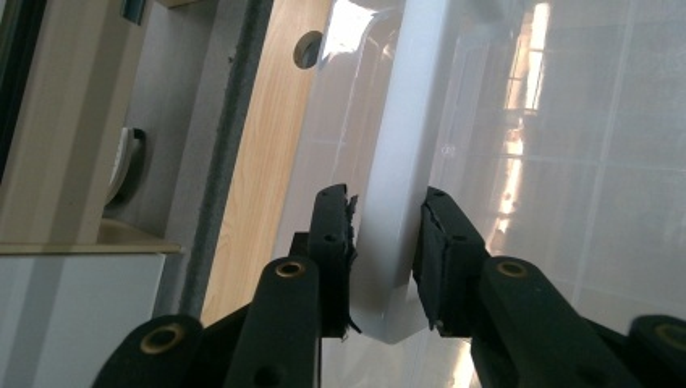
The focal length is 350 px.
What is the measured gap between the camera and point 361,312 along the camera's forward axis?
95 millimetres

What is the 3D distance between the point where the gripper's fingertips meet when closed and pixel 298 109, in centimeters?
34.3

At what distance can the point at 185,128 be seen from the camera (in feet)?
5.207

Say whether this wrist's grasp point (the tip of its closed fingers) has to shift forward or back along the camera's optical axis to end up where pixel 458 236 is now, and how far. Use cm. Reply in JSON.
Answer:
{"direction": "back", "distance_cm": 3.4}

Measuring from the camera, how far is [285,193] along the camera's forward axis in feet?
1.382

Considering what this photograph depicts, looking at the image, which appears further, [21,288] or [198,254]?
[198,254]

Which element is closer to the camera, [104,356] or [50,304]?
[50,304]

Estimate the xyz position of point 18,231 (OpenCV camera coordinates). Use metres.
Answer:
(-0.975, 0.116, 1.045)

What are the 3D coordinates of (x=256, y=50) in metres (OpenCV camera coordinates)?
(-0.352, -0.575, 1.412)

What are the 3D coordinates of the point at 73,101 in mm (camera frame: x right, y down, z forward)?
(-858, -294, 1106)

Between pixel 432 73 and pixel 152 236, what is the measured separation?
1.737 meters

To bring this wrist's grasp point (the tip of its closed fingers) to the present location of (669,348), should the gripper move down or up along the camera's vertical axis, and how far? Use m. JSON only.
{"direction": "down", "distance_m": 0.017}

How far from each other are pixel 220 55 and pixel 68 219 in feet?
2.843

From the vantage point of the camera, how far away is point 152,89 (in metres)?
1.772

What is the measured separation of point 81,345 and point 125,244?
0.358 metres

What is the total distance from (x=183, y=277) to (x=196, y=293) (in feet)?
0.353

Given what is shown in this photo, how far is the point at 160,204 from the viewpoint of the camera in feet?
5.258

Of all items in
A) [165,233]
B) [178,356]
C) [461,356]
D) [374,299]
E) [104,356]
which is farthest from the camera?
[165,233]

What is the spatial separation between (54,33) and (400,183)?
4.525 feet

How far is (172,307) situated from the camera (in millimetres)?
1441

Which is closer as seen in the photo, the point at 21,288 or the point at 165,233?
the point at 21,288

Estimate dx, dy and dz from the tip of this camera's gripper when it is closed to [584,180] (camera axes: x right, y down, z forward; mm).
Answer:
(174, -17, 152)

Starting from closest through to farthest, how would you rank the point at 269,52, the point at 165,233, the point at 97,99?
the point at 269,52 < the point at 97,99 < the point at 165,233

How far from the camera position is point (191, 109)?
157.9 centimetres

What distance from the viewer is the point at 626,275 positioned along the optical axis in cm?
24.6

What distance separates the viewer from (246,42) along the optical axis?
1449mm

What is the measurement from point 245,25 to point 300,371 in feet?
5.407
